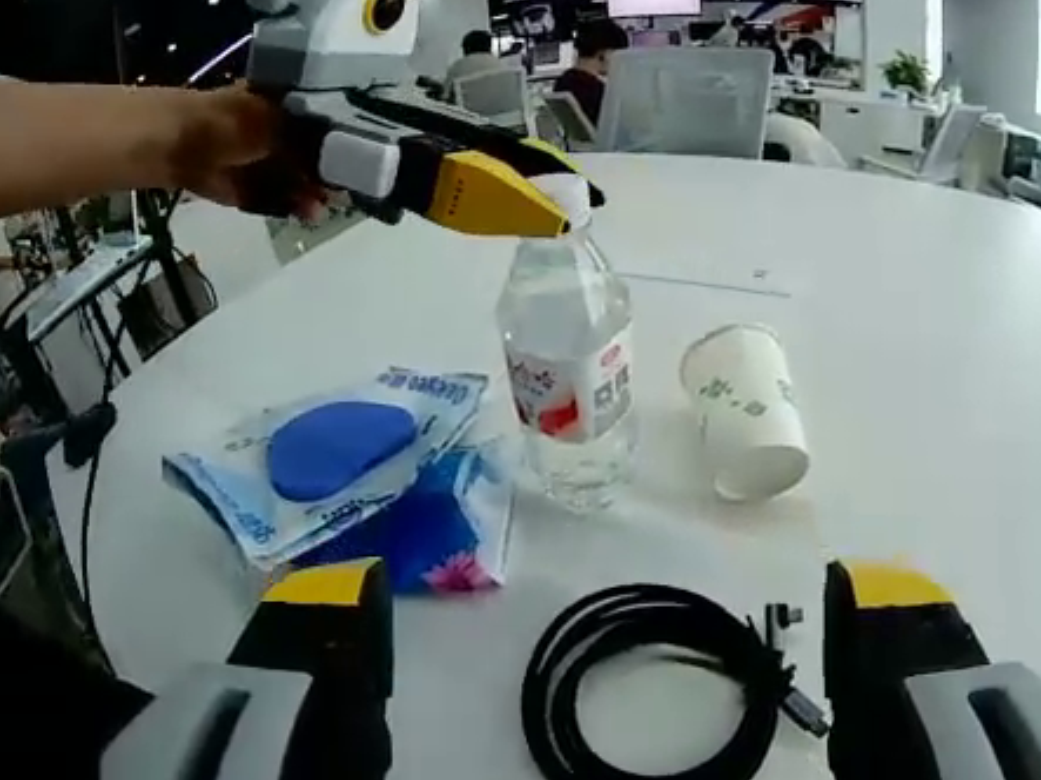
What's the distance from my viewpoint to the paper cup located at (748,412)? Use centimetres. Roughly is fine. 25 centimetres
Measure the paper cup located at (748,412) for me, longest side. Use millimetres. 103 millimetres
